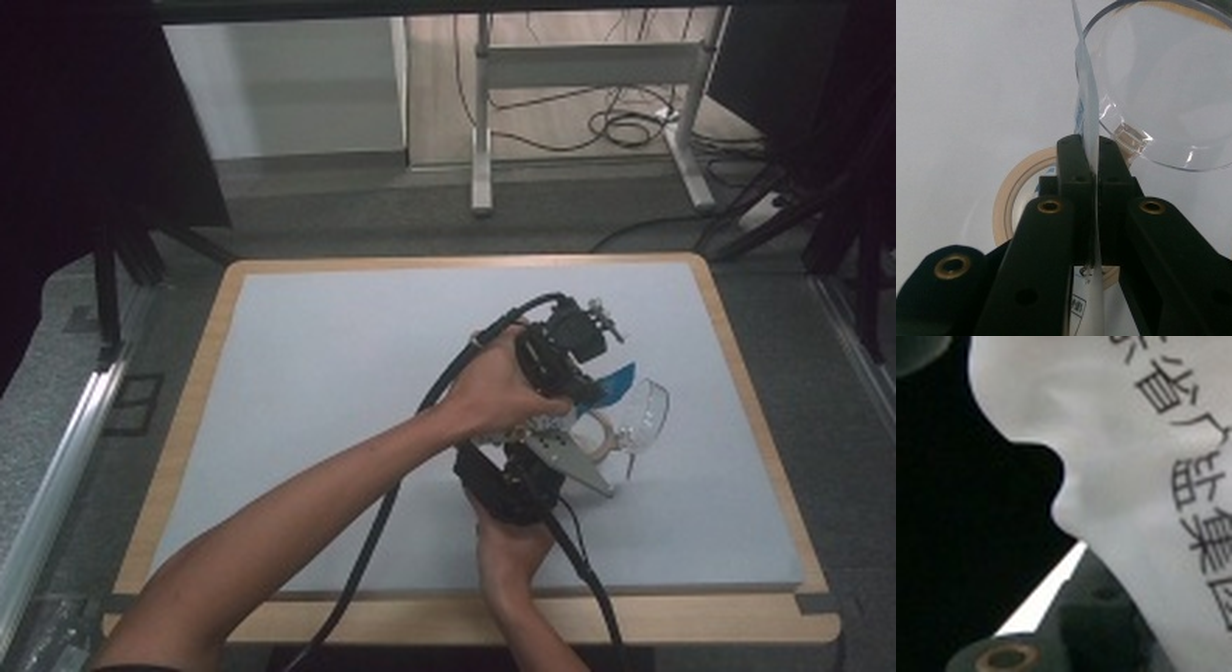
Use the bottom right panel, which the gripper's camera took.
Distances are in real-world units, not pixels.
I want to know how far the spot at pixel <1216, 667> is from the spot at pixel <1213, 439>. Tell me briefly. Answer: It's about 2.4 cm.
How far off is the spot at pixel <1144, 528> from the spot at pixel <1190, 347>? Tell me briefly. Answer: It's about 1.9 cm.
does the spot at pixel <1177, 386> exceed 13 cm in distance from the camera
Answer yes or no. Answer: No.
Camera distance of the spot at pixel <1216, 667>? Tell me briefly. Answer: 7.3 cm.
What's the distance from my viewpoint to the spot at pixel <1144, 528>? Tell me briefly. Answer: The camera is 7.3 cm from the spot at pixel <1144, 528>.
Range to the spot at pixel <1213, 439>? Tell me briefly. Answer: 6.8 cm from the camera.
